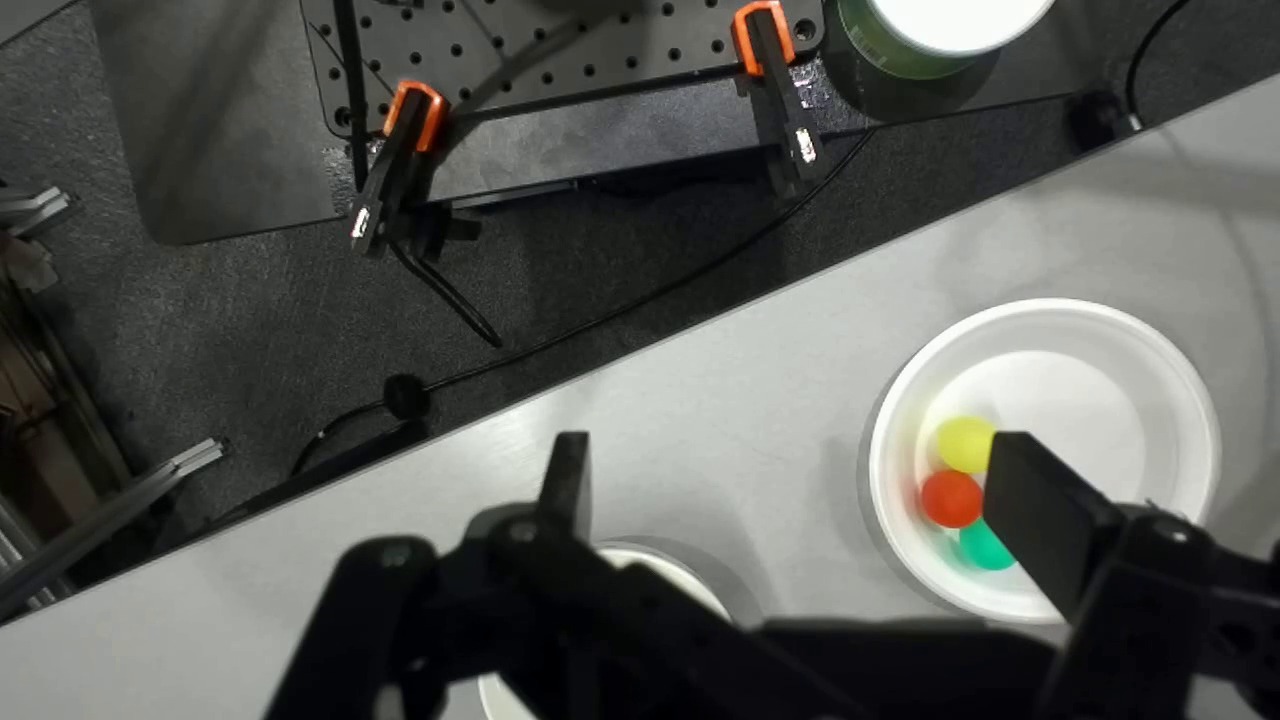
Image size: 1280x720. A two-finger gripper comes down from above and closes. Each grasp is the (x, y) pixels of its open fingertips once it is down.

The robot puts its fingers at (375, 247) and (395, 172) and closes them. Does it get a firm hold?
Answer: No

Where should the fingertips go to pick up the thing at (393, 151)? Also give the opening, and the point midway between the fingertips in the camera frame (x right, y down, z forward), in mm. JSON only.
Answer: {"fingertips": [[366, 161], [425, 175]], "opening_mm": 42, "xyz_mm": [-172, -136, 510]}

